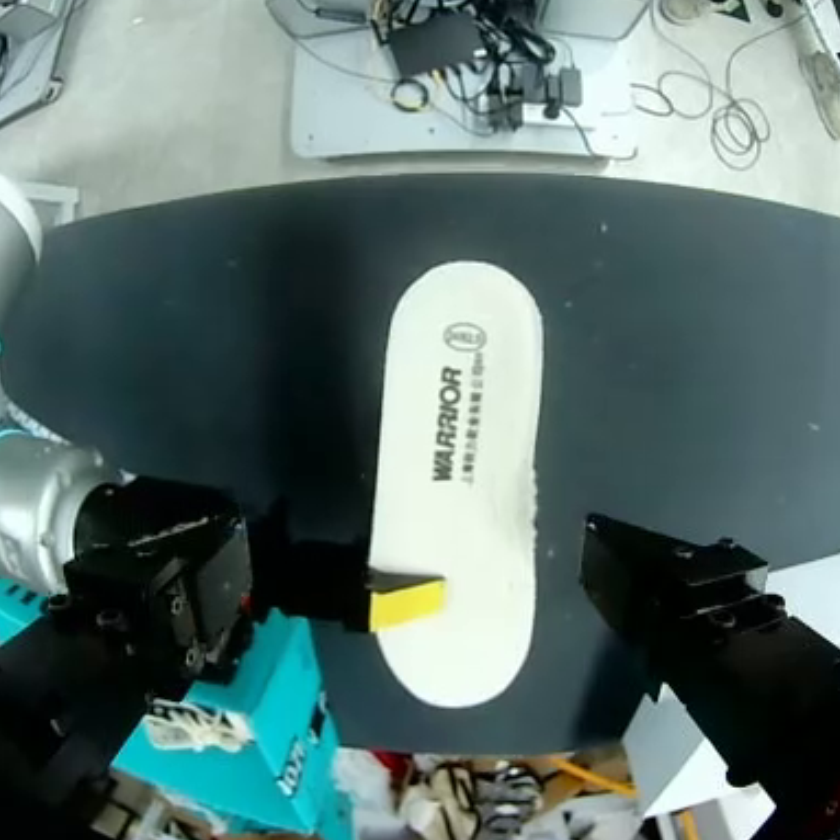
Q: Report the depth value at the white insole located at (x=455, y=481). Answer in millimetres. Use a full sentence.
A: Along the camera's viewing axis, the white insole located at (x=455, y=481) is 200mm out.
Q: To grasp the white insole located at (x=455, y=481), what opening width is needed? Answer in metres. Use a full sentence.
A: Measured across, the white insole located at (x=455, y=481) comes to 0.070m.
